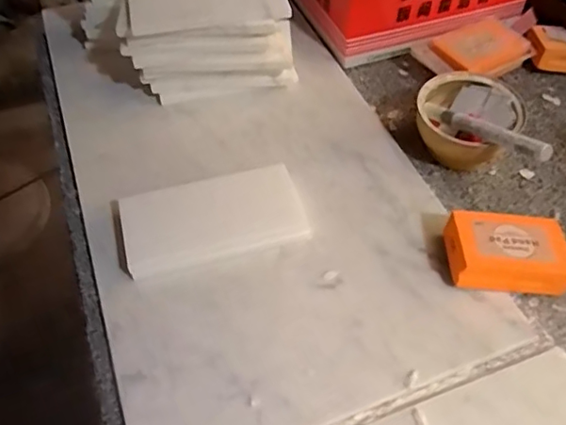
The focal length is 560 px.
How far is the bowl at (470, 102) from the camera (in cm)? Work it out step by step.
Endpoints: (414, 118), (526, 118)
True size ~ 10.9 cm
Size in the image = 526 - 414 = 112 px
Distance = focal length * true size / size in the image = 560 * 10.9 / 112 = 54.5 cm
